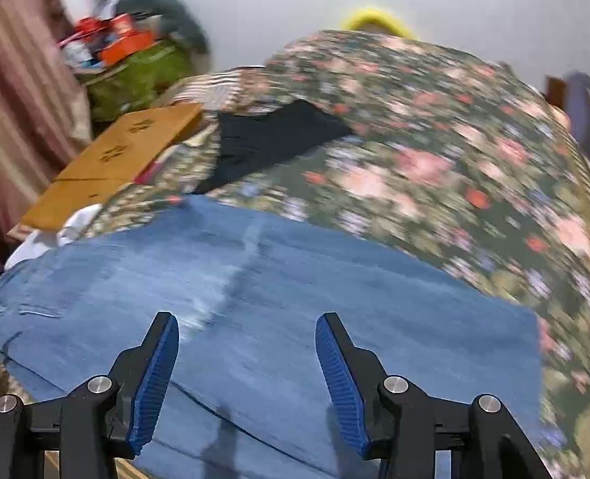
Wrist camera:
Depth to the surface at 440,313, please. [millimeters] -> Estimated at 216 mm.
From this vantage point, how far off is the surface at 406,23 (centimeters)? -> Its depth is about 120.6 cm.
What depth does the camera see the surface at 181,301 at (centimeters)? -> 23.4 cm or so.
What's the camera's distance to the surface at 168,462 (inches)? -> It's about 5.5 in away.
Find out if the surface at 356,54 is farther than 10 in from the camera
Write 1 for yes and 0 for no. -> 1
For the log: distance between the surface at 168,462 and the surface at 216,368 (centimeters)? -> Somewhere around 6.9 cm.
